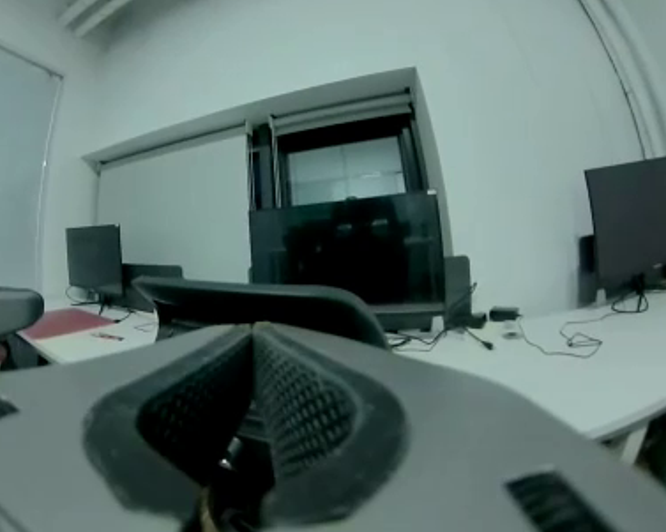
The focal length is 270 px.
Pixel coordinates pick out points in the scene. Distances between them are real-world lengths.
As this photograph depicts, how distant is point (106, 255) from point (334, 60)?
1461mm

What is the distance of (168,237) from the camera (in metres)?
1.315

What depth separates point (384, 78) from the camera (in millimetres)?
1013

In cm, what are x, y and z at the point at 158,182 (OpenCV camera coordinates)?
(-103.3, -46.2, 129.7)

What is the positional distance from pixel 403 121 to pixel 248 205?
0.901 metres

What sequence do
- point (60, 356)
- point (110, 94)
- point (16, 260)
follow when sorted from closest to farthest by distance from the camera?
point (60, 356)
point (16, 260)
point (110, 94)

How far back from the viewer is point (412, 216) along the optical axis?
2.622 feet

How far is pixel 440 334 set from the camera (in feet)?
3.068

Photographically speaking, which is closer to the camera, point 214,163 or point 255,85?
point 255,85

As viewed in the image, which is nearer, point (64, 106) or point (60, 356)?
point (60, 356)

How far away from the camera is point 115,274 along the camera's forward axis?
1017 millimetres

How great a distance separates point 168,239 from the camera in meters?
1.316

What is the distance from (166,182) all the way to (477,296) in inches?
63.82

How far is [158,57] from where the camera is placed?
1082 millimetres

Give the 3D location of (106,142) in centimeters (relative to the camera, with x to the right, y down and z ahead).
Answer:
(-145.2, -74.9, 117.9)

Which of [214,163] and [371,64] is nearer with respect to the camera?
[371,64]

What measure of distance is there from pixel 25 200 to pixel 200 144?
3.987 ft

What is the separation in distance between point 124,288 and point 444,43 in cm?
187.2

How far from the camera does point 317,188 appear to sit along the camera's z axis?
55.94 inches

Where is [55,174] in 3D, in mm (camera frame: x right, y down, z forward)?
(-1782, -497, 1051)

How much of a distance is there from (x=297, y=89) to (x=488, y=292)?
1.132 metres

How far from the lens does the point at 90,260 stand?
3.438ft

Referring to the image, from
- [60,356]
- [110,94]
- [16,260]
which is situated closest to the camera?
[60,356]
